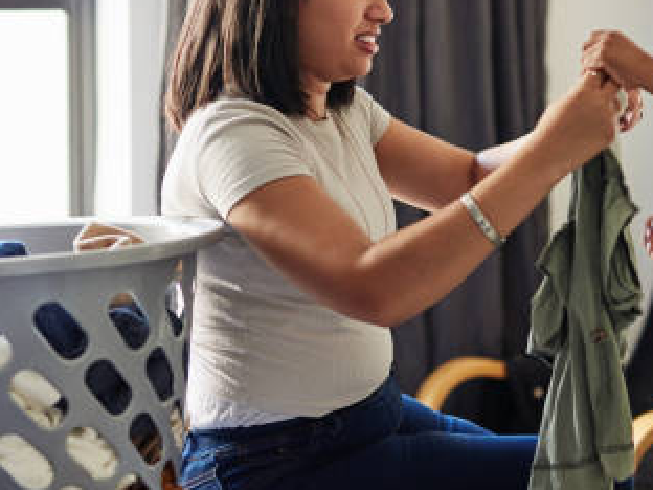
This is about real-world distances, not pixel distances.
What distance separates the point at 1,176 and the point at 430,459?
1799 mm

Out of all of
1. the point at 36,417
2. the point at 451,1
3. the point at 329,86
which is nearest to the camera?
the point at 36,417

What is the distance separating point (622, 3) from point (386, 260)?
202cm

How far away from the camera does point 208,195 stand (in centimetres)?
163

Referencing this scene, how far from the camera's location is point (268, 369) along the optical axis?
1652mm

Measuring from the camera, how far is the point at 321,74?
1.79 metres

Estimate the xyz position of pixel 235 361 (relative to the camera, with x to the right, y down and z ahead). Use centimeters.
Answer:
(-10, 13, 166)

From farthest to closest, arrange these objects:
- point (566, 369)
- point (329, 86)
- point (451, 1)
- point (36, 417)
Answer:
point (451, 1)
point (329, 86)
point (566, 369)
point (36, 417)

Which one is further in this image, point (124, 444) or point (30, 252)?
point (30, 252)

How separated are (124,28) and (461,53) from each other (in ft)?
2.30

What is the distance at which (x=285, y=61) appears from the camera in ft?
5.67

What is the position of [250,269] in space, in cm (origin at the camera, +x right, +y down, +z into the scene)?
(-9, 3, 167)

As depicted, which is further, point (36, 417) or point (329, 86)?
point (329, 86)

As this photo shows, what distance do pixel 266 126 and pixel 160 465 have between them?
1.45ft

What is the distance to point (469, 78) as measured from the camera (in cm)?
312

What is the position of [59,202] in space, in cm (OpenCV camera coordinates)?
(-57, -9, 322)

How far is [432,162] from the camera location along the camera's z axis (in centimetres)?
205

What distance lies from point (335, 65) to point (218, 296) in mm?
315

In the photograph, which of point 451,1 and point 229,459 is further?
point 451,1

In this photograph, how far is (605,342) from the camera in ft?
5.10

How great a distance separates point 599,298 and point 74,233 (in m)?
0.62

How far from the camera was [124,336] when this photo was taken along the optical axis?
4.46 feet

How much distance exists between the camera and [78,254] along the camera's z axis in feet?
4.25
